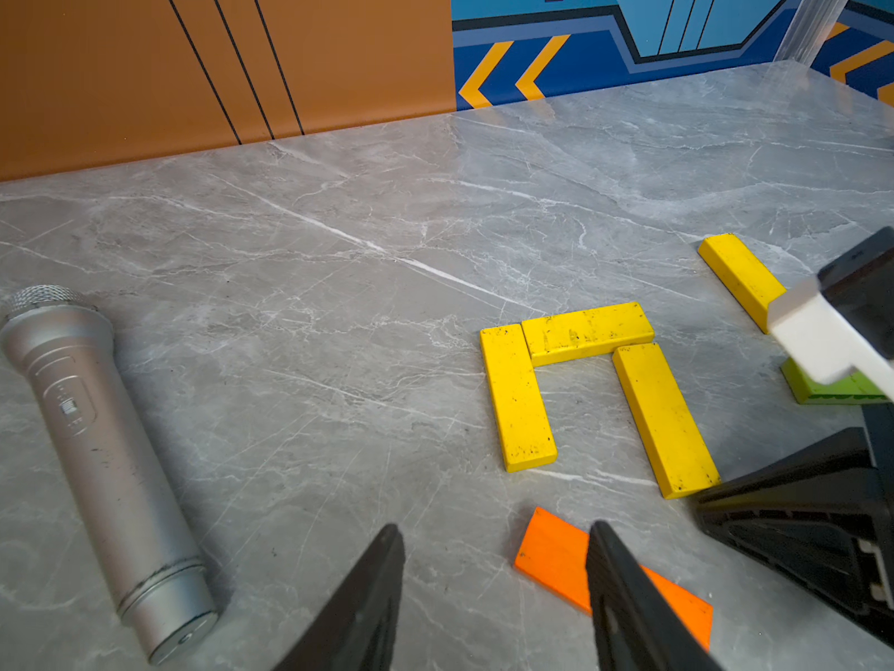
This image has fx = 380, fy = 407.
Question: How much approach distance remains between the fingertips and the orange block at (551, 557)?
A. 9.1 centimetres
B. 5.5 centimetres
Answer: B. 5.5 centimetres

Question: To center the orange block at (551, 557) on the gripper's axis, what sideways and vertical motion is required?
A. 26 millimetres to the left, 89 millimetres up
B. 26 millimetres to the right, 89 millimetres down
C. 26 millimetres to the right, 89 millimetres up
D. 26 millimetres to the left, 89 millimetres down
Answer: B. 26 millimetres to the right, 89 millimetres down

